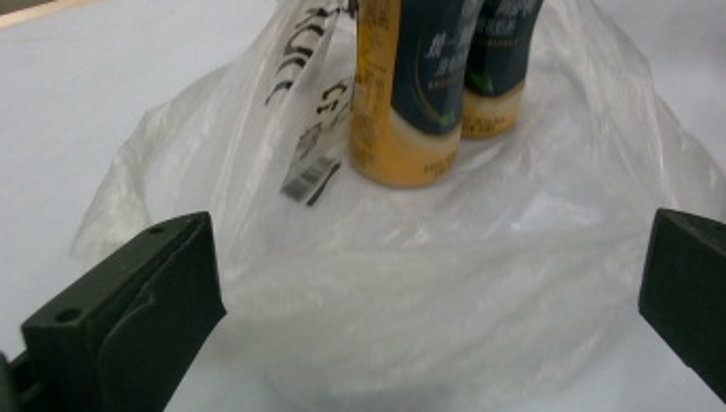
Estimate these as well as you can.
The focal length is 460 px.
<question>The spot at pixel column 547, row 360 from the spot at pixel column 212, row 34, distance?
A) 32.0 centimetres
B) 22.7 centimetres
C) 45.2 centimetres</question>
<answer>A) 32.0 centimetres</answer>
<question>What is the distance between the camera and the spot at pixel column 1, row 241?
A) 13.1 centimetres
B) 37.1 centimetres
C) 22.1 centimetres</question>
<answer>C) 22.1 centimetres</answer>
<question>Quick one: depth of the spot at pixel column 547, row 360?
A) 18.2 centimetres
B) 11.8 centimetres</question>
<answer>A) 18.2 centimetres</answer>
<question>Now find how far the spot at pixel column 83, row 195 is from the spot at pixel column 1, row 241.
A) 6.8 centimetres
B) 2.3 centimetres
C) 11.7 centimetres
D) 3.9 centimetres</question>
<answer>D) 3.9 centimetres</answer>
